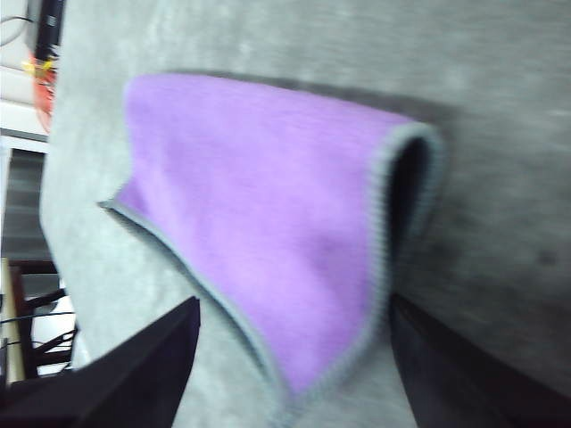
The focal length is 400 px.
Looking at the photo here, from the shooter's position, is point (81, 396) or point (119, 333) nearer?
point (81, 396)

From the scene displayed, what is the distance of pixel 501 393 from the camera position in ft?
0.240

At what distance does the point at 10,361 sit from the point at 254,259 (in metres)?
0.998

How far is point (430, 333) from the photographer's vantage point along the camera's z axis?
99 mm

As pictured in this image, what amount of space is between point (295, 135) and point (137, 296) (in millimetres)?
222

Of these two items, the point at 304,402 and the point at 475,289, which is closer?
the point at 475,289

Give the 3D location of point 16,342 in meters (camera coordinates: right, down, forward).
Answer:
(-0.637, 0.300, 0.930)

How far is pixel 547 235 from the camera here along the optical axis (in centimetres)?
9.7

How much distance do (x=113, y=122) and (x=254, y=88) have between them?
26.7cm

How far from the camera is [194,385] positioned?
0.230m

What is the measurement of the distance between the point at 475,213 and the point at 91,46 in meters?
0.520

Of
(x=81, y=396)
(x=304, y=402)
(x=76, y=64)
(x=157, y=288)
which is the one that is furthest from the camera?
(x=76, y=64)

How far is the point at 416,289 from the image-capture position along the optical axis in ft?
0.407

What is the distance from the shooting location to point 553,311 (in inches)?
3.75

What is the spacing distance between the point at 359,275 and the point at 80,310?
1.348 feet

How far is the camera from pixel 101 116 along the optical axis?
432mm

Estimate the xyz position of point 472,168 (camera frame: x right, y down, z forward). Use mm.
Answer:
(50, -12, 113)

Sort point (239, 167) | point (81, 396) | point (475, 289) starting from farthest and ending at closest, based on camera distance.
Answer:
point (239, 167) > point (475, 289) > point (81, 396)

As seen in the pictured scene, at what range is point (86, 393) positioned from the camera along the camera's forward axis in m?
0.073

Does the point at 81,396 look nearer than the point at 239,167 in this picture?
Yes

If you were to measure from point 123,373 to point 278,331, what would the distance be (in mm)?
84

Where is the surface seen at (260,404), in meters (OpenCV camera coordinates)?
(-0.015, 0.086, 0.182)

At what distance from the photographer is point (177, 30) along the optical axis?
11.17 inches
